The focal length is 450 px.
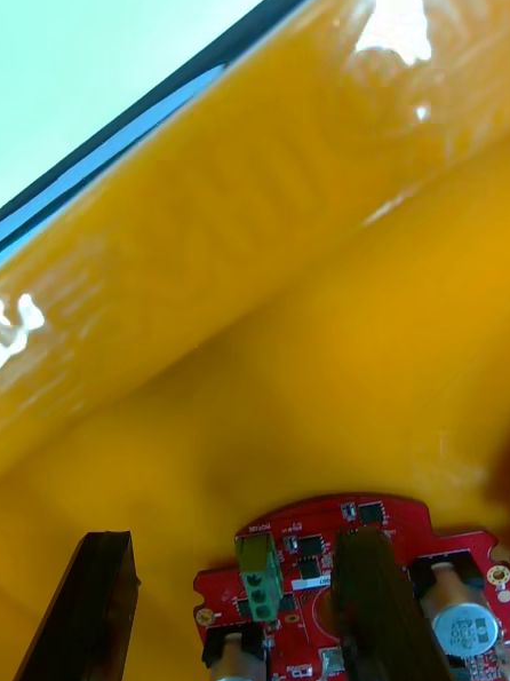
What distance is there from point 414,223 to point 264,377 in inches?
1.94

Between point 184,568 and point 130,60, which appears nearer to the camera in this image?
point 130,60

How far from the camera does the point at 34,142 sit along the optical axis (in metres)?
0.091

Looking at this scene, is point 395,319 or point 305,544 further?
point 305,544

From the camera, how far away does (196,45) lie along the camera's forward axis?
0.084 m

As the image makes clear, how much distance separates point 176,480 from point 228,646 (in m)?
0.051

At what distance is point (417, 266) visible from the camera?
10.1 cm

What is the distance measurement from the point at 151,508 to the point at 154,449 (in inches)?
0.81

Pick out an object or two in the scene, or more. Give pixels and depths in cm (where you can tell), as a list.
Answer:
- bin wall (261, 207)
- round red circuit board (307, 544): 12.7 cm

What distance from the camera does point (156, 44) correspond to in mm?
84

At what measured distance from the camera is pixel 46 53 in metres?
0.085

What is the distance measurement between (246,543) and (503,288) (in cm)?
9.3

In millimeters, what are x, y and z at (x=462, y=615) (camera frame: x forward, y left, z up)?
(111, -50, -66)

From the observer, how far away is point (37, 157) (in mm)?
92

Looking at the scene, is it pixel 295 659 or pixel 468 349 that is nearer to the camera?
pixel 468 349

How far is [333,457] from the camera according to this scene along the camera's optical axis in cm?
12.1

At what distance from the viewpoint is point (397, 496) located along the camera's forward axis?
0.407 feet

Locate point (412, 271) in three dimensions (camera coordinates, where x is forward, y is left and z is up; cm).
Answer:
(10.2, -3.5, 1.5)
